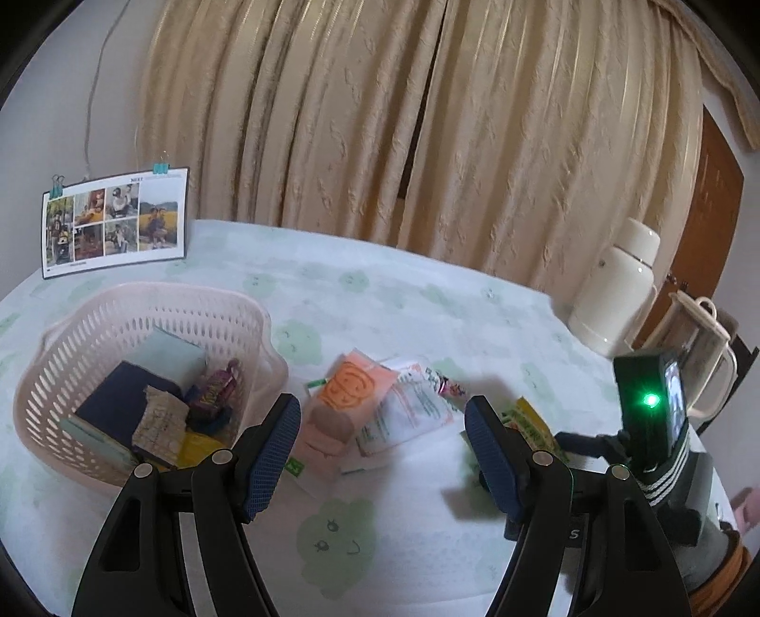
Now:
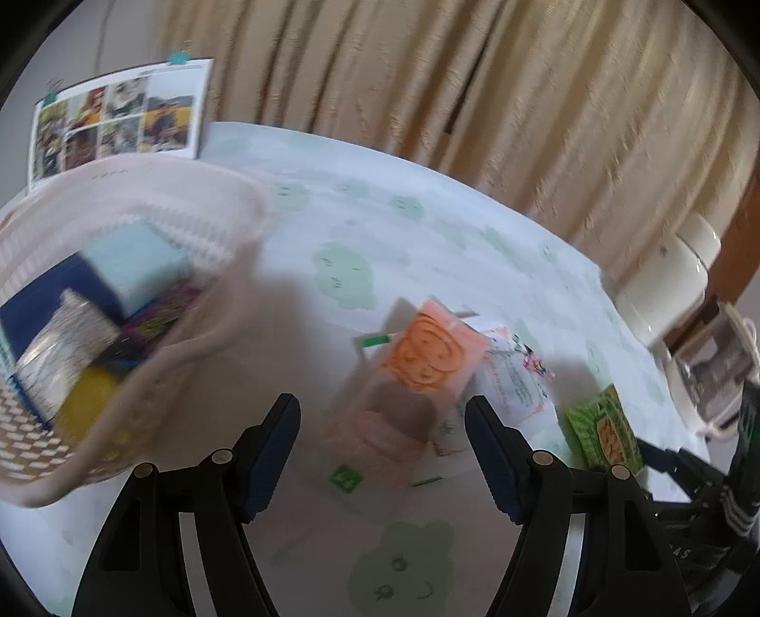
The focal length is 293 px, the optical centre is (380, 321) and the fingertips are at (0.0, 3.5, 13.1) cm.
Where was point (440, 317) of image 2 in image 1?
[359, 362]
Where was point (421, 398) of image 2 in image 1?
[342, 415]
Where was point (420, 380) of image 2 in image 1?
[341, 404]
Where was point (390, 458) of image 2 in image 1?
[324, 455]
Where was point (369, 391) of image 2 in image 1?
[308, 412]
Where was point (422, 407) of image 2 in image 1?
[343, 421]
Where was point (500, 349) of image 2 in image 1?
[414, 380]
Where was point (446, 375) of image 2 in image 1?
[360, 399]
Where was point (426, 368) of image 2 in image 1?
[346, 396]
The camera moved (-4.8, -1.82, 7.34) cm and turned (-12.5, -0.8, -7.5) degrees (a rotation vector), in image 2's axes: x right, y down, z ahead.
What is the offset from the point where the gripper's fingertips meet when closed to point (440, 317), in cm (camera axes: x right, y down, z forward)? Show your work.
Same point in image 1: (359, 362)
Lens distortion: small
Corrected for the turn = (359, 362) rotated by (12.5, 0.8, 7.5) degrees = (362, 295)
Parallax in x = 362 − 440 = -78 px
Pixels from centre = 362 − 380 = -18 px
Depth = (focal length × move right − pixels from centre × move ahead) ÷ parallax = (293 × (-4.8) − (-18) × 7.34) ÷ (-78) = (-1406.4 − (-132.12)) ÷ (-78) = -1274.28 ÷ (-78) = 16.3 cm
Right of the camera = (x − centre x) × depth ÷ focal length = (440 − 380) × 16.3 ÷ 293 = 3.3 cm
Down from the camera = (y − centre y) × depth ÷ focal length = (317 − 321) × 16.3 ÷ 293 = -0.2 cm
Offset = (right, down, depth) − fingertips = (3.3, -0.2, 16.3) − (0.0, 3.5, 13.1) = (3.3, -3.7, 3.2) cm
Would the fingertips close on that exact spot? no
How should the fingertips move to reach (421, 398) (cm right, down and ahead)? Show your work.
Same point in image 1: (342, 415)
Lens distortion: small
Corrected for the turn = (342, 415) rotated by (12.5, 0.8, 7.5) degrees = (340, 343)
Parallax in x = 340 − 421 = -81 px
Pixels from centre = 340 − 380 = -40 px
Depth = (focal length × move right − pixels from centre × move ahead) ÷ parallax = (293 × (-4.8) − (-40) × 7.34) ÷ (-81) = (-1406.4 − (-293.6)) ÷ (-81) = -1112.8 ÷ (-81) = 13.7 cm
Right of the camera ≈ 2.0 cm
Down from the camera ≈ 3.8 cm
Offset = (right, down, depth) − fingertips = (2.0, 3.8, 13.7) − (0.0, 3.5, 13.1) = (2.0, 0.3, 0.6) cm
Would the fingertips close on that exact spot? maybe
